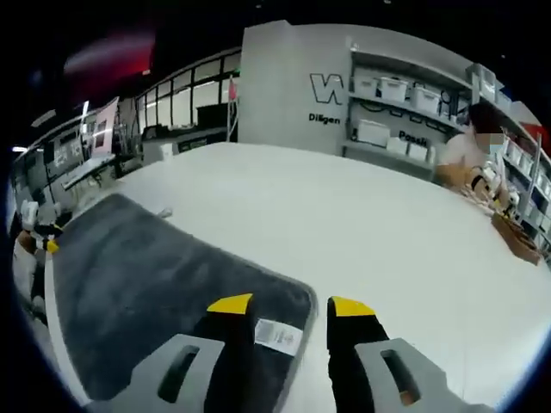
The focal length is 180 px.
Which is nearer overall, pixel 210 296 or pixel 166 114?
pixel 210 296

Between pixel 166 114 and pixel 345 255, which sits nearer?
pixel 345 255

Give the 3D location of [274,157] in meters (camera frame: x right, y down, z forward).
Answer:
(-0.041, -0.243, 0.770)

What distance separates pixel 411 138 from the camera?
2178 mm

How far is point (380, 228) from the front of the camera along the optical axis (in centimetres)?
33.6

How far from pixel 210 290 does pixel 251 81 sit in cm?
354.4

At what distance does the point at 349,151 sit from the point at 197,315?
257.6 centimetres

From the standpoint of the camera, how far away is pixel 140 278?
19.0cm

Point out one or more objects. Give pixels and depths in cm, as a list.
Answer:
- table [362,232]: 32.1 cm
- white label [278,335]: 15.6 cm

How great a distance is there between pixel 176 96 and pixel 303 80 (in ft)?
13.068

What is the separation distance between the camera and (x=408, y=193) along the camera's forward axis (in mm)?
522

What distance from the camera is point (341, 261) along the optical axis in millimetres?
256

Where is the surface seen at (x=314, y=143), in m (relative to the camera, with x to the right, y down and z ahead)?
(0.521, -1.163, 2.865)

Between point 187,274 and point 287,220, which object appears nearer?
point 187,274

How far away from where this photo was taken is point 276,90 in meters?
2.639

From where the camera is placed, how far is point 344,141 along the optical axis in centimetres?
207.8

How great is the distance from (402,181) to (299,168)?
43.0 cm

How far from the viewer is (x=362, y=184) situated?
54.5 centimetres
